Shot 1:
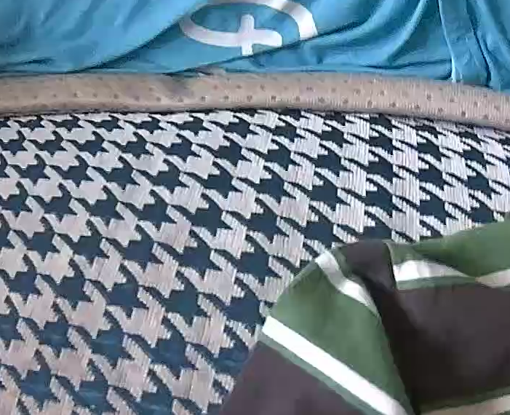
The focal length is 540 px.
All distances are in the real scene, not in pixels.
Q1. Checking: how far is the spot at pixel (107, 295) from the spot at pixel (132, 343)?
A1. The distance is about 2.5 centimeters.

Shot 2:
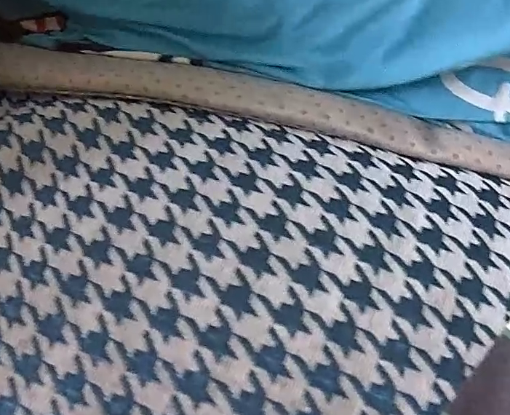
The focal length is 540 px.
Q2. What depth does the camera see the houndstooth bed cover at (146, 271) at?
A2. 24.7 centimeters or so.

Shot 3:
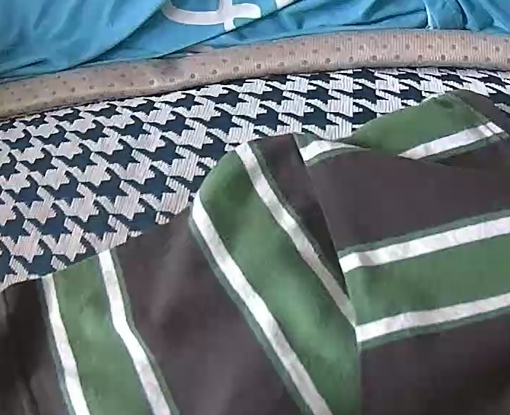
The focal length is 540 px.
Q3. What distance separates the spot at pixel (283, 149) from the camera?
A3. 23.2 centimeters from the camera.

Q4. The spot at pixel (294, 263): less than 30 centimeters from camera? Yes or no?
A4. yes

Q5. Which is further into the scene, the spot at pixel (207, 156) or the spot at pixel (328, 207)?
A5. The spot at pixel (207, 156) is deeper.

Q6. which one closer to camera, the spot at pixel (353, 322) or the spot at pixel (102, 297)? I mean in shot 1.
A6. The spot at pixel (353, 322) is closer.

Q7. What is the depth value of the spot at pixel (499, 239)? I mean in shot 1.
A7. 19.3 centimeters, roughly.

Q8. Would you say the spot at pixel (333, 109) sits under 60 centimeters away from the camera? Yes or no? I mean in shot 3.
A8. yes

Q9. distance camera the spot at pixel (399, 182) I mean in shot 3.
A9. Roughly 21.2 centimeters from the viewpoint.

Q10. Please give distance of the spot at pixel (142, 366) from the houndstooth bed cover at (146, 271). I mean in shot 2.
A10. Straight line: 4.7 centimeters.

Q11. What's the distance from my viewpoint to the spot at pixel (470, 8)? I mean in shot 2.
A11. Close to 27.3 centimeters.

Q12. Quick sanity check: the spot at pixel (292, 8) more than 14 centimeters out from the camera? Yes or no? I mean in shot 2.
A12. yes

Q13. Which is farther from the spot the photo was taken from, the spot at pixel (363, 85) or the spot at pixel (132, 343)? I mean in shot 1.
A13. The spot at pixel (363, 85) is further.

